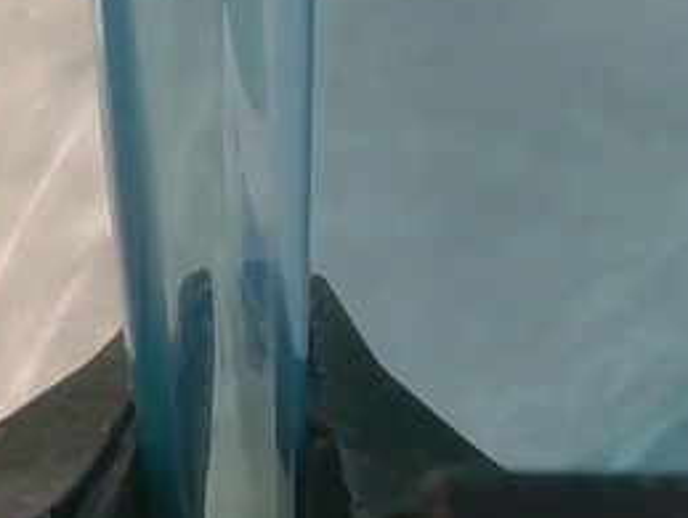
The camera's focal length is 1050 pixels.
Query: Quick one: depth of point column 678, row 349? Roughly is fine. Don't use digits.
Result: twenty-six centimetres
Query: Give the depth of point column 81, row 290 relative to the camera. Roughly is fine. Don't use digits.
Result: twenty centimetres
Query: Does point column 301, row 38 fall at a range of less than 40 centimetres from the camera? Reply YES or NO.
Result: YES
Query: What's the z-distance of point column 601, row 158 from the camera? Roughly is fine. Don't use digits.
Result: twenty-three centimetres
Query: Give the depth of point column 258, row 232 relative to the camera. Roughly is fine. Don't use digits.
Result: twenty-one centimetres
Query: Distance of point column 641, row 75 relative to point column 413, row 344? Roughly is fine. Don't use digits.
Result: eight centimetres
